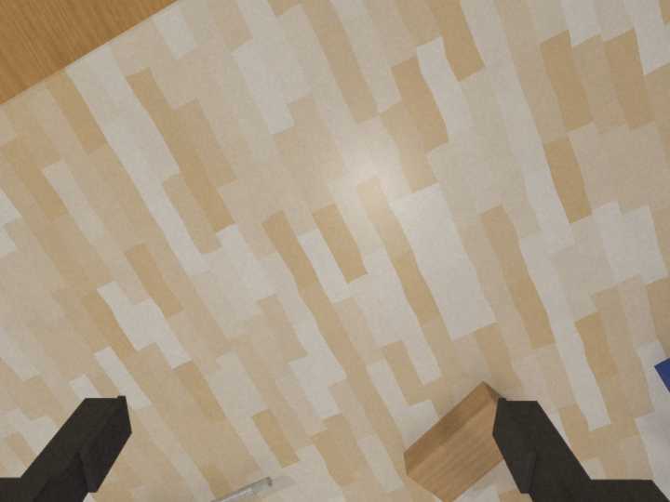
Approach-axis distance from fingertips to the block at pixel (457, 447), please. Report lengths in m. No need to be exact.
0.08

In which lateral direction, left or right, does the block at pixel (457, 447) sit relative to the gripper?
right

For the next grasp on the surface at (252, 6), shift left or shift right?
left

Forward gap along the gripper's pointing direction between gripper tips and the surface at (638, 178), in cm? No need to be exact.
10

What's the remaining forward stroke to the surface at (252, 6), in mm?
109

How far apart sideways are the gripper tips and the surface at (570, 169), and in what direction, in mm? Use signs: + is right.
+109

